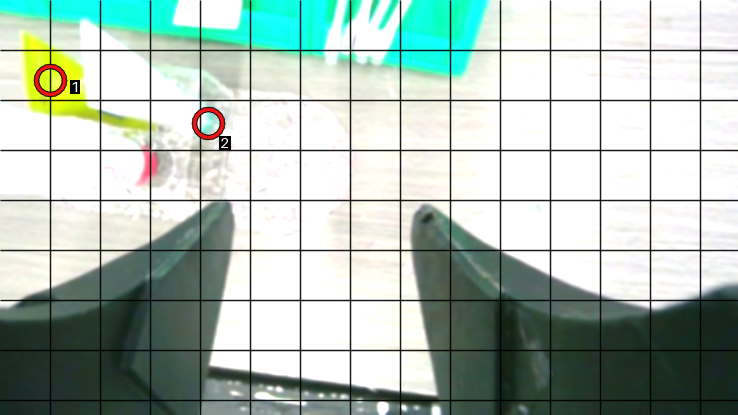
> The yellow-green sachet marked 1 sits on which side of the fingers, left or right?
Left.
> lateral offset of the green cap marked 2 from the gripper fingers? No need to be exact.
Left by 94 mm.
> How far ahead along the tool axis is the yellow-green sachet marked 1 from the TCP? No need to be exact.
133 mm.
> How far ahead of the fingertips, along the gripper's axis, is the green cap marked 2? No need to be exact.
188 mm.
